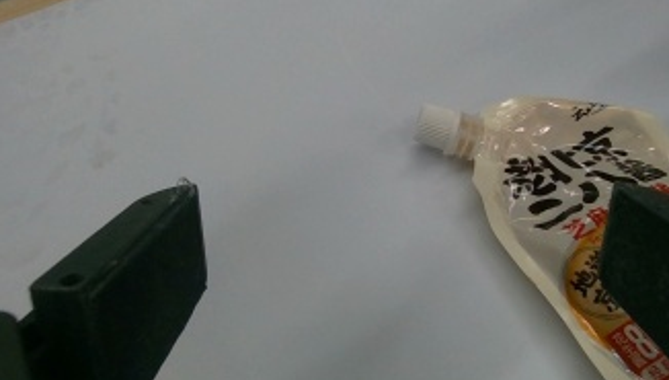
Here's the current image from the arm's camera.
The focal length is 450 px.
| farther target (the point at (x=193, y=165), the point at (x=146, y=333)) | The point at (x=193, y=165). |
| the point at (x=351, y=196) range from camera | 7.7 inches. |
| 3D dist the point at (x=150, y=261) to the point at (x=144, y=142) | 6.8 inches. |
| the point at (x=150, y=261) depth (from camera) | 2.9 inches. |
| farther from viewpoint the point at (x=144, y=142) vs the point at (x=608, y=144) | The point at (x=144, y=142). |
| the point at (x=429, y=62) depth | 9.5 inches. |
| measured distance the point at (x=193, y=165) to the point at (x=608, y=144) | 7.4 inches. |
